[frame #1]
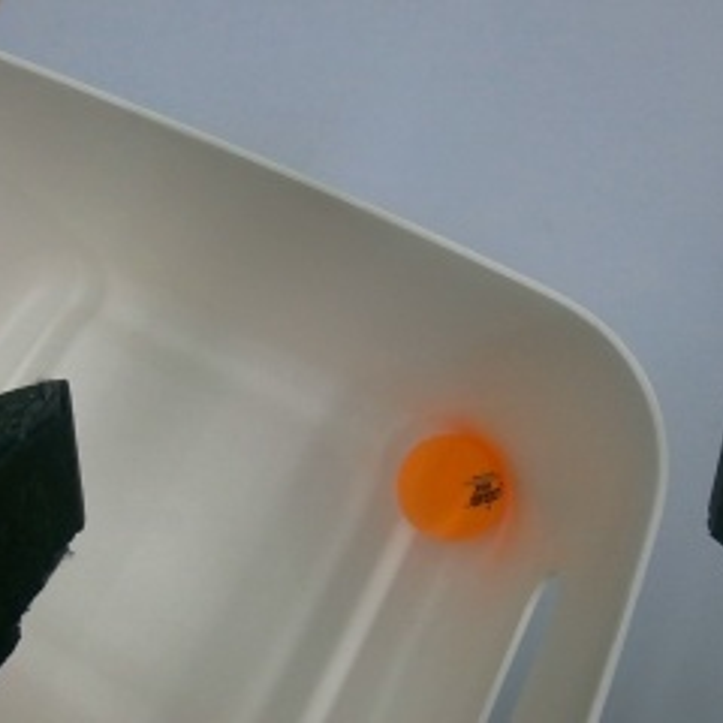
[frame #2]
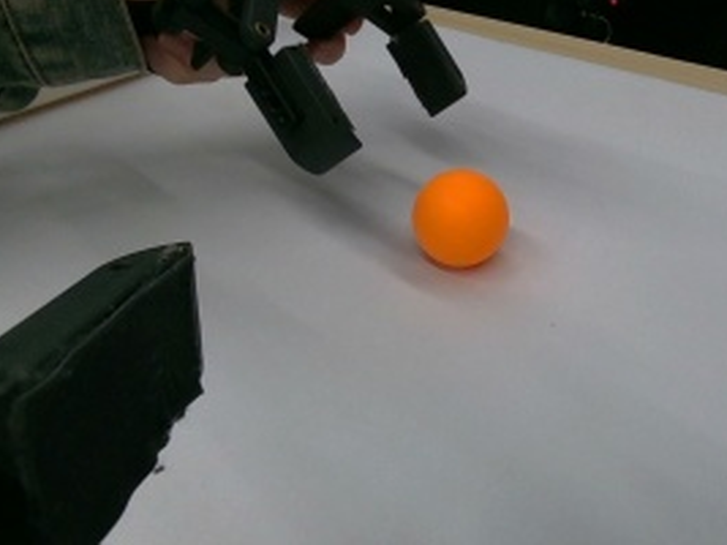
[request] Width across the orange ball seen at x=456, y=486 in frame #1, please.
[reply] Around 44 millimetres, I'd say.
